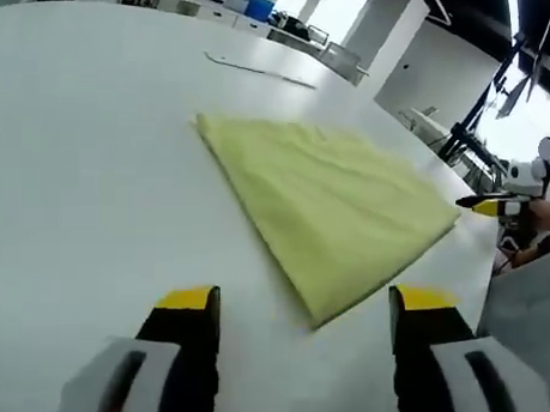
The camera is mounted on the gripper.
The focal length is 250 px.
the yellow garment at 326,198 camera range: 9.4 in
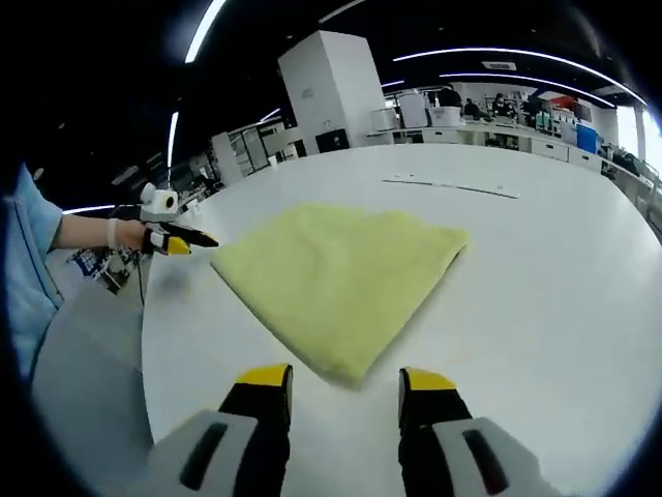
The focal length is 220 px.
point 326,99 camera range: 87.3 in
